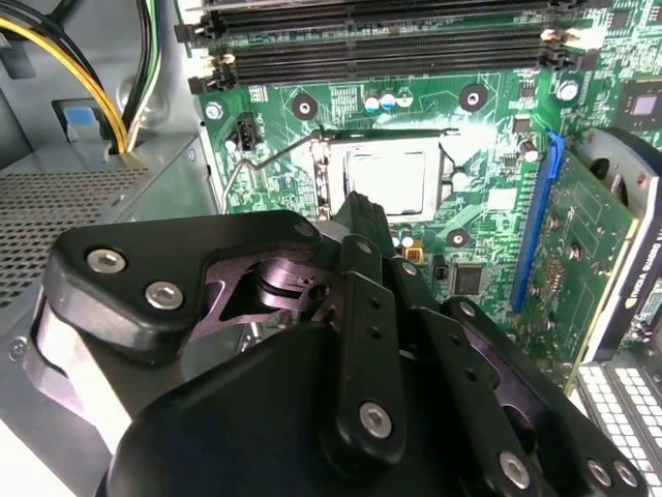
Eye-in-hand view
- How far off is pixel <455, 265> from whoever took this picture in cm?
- The depth is 23.2 cm.
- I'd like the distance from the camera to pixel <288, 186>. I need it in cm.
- Roughly 21.3 cm from the viewpoint.
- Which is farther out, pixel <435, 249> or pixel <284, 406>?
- It's pixel <435, 249>.
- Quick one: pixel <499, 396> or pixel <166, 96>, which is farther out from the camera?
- Pixel <166, 96>, by depth.
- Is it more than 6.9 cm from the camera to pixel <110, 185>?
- yes
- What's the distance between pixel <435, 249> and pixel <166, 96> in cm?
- Roughly 16.1 cm.
